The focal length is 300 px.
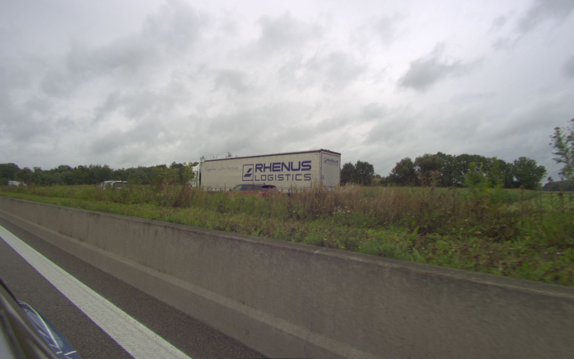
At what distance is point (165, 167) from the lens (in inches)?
351

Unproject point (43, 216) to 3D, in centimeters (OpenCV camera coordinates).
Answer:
(-693, 107, 863)

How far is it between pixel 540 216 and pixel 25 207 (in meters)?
14.0

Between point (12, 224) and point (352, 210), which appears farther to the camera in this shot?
point (12, 224)

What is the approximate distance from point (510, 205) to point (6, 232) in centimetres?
1298

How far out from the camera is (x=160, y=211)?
21.5ft

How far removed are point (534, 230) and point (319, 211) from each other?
10.2 ft

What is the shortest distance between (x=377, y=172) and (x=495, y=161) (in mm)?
1272

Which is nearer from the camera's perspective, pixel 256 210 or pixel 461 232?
pixel 461 232

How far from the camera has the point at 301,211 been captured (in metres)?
5.46

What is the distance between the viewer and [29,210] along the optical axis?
10080mm

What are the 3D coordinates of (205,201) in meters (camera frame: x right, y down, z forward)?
(-1.74, 0.51, 6.72)

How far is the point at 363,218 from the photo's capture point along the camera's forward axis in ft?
13.8

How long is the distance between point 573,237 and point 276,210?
377 centimetres

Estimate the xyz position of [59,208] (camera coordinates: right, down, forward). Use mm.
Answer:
(-5617, 743, 7517)

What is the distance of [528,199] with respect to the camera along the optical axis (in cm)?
344

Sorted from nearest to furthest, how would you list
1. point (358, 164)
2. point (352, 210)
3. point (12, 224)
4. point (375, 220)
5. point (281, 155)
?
1. point (375, 220)
2. point (352, 210)
3. point (12, 224)
4. point (358, 164)
5. point (281, 155)

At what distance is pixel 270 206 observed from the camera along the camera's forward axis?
6129 mm

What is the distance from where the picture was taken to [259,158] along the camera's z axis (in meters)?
23.2

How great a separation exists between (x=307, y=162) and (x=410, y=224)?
53.5 ft

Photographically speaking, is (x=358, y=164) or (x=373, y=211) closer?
(x=373, y=211)

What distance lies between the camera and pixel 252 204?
5891mm

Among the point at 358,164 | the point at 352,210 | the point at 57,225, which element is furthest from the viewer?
the point at 358,164
